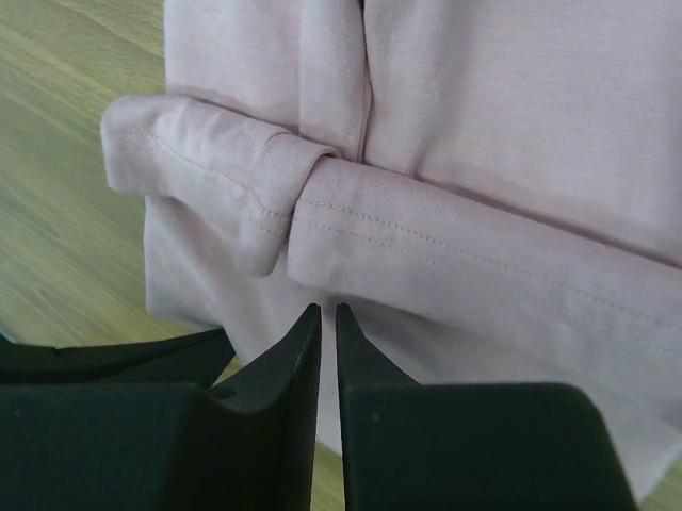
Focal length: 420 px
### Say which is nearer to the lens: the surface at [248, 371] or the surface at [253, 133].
the surface at [248, 371]

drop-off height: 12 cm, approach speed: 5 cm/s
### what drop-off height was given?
the drop-off height is 12 cm.

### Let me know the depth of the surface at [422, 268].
12.9 cm

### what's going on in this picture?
a dark gripper is reaching toward a pale pink, stitched piece of fabric lying folded on a wood-grain surface.

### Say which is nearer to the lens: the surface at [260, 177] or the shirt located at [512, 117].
the shirt located at [512, 117]

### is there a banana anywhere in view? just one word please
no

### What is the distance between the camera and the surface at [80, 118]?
22.3 cm

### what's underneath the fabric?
the fabric is lying on a wood-grain surface.

